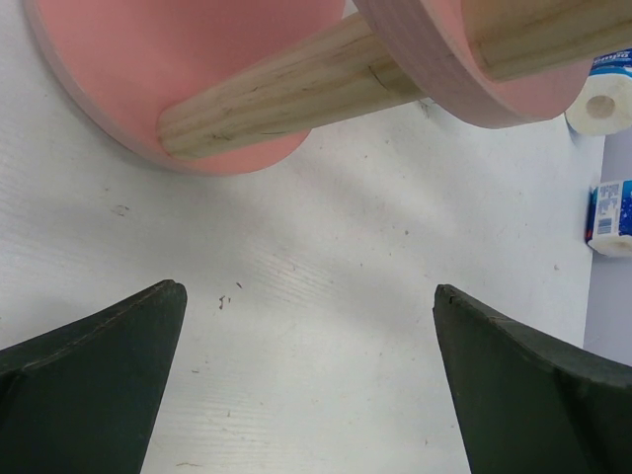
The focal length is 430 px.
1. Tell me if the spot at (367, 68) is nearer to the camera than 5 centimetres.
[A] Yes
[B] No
[B] No
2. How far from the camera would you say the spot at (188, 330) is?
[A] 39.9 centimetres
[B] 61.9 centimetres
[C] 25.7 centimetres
[C] 25.7 centimetres
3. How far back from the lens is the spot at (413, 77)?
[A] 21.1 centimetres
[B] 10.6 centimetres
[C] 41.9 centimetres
[B] 10.6 centimetres
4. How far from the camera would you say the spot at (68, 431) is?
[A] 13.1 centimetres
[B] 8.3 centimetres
[B] 8.3 centimetres
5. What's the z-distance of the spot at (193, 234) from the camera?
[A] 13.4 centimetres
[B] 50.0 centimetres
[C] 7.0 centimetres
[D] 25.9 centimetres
[D] 25.9 centimetres
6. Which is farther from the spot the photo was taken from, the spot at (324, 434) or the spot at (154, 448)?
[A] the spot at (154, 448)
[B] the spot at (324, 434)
[B] the spot at (324, 434)
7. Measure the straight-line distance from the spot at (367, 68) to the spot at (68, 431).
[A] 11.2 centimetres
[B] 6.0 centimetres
[A] 11.2 centimetres
